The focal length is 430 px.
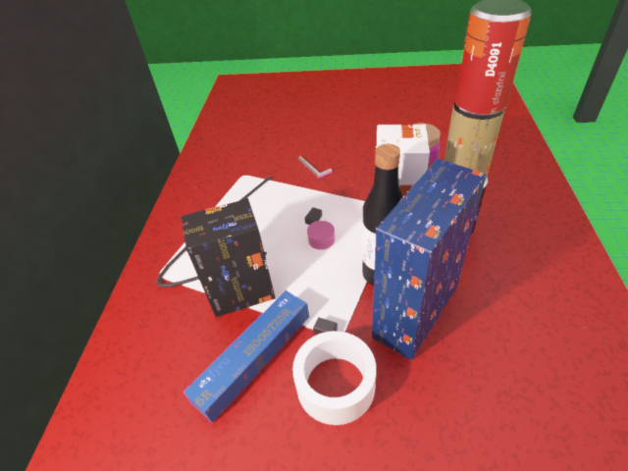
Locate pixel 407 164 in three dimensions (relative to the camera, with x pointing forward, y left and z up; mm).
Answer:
(584, -128, 97)

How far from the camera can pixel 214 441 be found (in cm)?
51.9

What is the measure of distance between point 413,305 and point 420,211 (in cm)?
11.1

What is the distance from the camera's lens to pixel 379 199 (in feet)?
1.795

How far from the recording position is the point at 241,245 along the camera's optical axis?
55.9cm

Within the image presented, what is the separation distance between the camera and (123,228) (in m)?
1.103

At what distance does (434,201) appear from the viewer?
467mm

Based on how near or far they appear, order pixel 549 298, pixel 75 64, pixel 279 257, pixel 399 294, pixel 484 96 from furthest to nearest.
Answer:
pixel 75 64
pixel 279 257
pixel 549 298
pixel 484 96
pixel 399 294

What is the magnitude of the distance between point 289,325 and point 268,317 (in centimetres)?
3.2

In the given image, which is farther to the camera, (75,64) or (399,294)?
(75,64)

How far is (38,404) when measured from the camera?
0.808 meters

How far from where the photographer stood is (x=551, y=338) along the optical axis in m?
0.579

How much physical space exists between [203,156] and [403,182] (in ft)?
1.695

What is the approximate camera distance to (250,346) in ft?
1.844

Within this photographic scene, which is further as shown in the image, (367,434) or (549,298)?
(549,298)

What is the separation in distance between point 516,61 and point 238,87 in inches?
32.38

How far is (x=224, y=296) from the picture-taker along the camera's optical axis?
2.019ft

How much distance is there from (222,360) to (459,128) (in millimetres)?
443

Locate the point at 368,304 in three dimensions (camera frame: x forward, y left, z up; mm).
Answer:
(640, -82, -104)

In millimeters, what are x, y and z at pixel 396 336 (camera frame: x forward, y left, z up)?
(555, -108, -131)

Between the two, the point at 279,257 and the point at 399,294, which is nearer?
the point at 399,294

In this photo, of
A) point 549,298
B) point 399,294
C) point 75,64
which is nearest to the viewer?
point 399,294

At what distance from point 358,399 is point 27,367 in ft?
2.121
